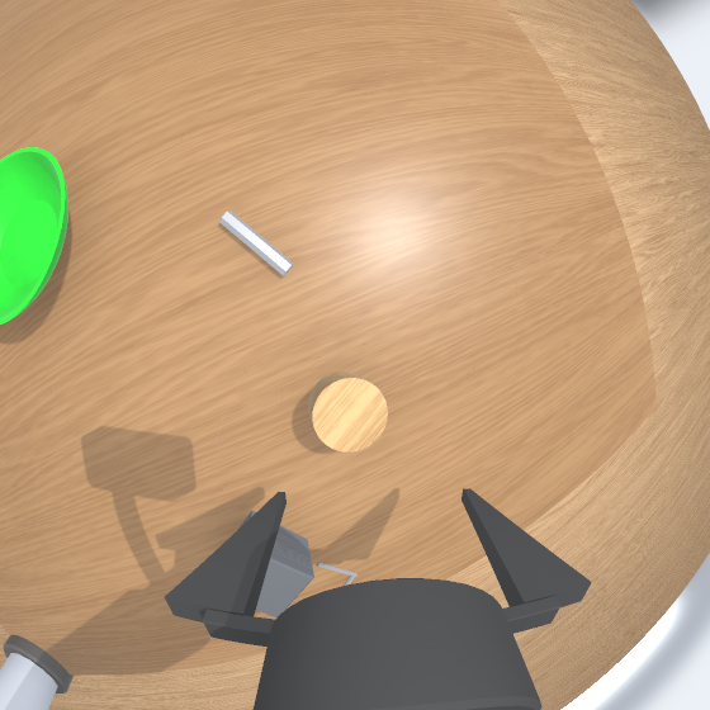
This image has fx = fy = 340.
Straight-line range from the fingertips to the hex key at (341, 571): 9 cm.
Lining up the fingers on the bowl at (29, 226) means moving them 22 cm to the left and 16 cm up.
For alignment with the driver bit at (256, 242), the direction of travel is left.
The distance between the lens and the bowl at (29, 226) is 14 cm.
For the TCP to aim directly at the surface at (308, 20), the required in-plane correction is 5 cm to the left and 32 cm up.
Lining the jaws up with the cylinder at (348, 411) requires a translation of 1 cm to the left and 4 cm up.
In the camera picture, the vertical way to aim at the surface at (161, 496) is down.
